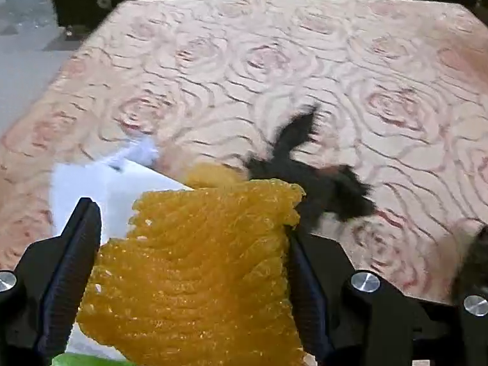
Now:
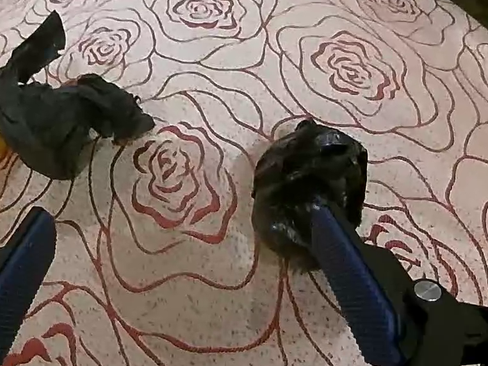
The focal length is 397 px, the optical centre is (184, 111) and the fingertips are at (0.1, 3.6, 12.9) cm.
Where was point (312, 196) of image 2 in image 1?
out of view
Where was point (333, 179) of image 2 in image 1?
out of view
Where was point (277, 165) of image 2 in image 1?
out of view
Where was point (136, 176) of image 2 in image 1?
[356, 249]
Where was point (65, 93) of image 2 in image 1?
[331, 178]
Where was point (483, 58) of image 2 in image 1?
out of view
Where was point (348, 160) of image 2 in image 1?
out of view
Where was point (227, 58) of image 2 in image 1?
[417, 158]
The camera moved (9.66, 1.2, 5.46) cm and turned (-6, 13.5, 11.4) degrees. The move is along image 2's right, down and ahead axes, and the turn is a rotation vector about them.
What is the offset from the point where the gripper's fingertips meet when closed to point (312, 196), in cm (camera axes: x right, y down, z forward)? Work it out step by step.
In image 1: out of view, so can't triangulate
Depth ≈ 14.1 cm
Right of the camera ≈ 4.8 cm
Down from the camera ≈ 3.2 cm
From the fingertips = (right, down, depth) - fingertips = (4.8, 3.2, 14.1) - (0.1, 3.6, 12.9) = (4.7, -0.4, 1.2) cm
Between the fingers? maybe
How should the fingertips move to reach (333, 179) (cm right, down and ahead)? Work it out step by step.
In image 1: out of view, so can't triangulate
Depth ≈ 14.1 cm
Right of the camera ≈ 5.6 cm
Down from the camera ≈ 2.6 cm
From the fingertips = (right, down, depth) - fingertips = (5.6, 2.6, 14.1) - (0.1, 3.6, 12.9) = (5.5, -1.0, 1.2) cm
Between the fingers? no
